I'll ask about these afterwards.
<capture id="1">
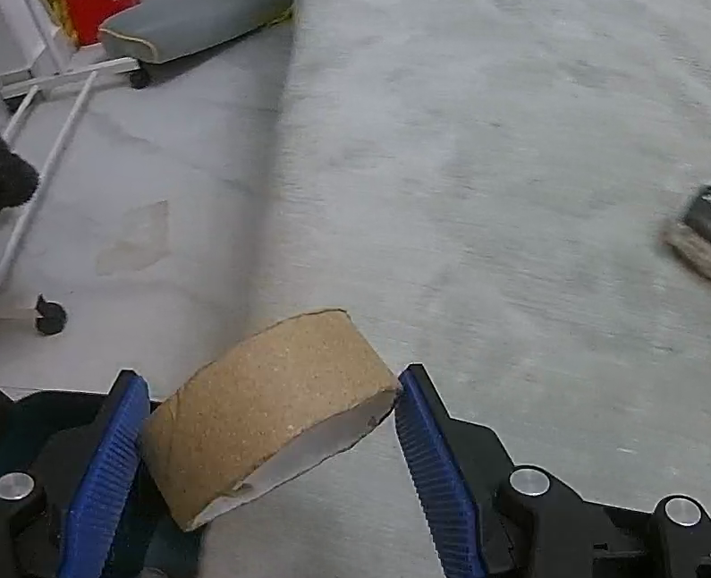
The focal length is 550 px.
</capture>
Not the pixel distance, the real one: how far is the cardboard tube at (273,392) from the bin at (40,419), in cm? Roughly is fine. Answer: About 35 cm
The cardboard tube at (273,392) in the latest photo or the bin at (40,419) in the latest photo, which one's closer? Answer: The cardboard tube
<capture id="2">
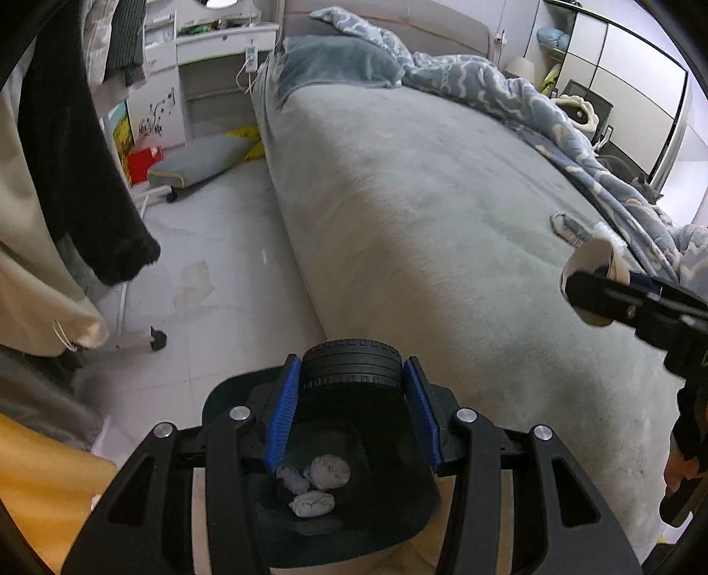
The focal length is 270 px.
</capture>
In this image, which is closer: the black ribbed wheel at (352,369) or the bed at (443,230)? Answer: The black ribbed wheel
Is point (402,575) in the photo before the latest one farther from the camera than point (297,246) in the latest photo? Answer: No
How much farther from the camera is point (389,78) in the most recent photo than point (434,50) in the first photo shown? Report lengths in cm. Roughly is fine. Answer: 37 cm
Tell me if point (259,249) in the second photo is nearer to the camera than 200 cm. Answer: Yes
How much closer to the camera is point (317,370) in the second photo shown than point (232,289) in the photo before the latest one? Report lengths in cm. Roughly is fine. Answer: 66 cm
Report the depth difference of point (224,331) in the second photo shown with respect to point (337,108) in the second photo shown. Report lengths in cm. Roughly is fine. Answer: About 15 cm
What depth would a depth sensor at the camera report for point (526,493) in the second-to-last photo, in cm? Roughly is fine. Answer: About 8 cm
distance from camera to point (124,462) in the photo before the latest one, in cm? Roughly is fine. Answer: About 10 cm
